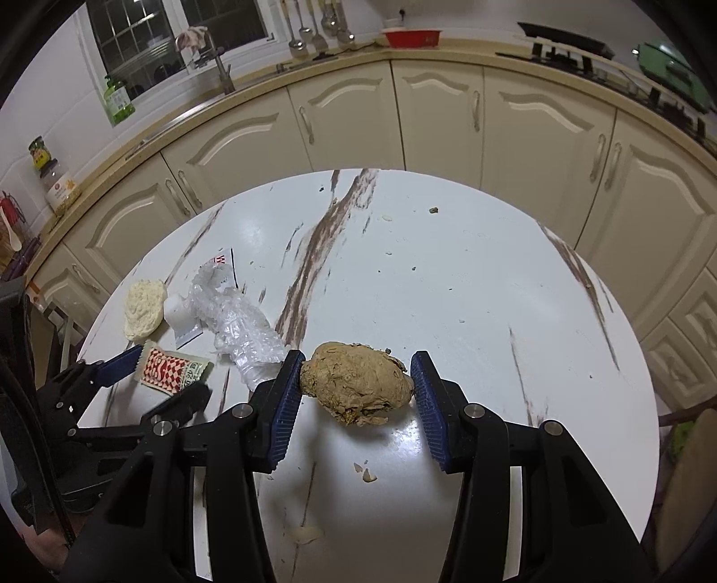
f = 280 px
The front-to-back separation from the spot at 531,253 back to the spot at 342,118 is 668 millimetres.
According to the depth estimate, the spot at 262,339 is 160 millimetres from the camera.
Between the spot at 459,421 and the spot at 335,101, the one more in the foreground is the spot at 459,421.
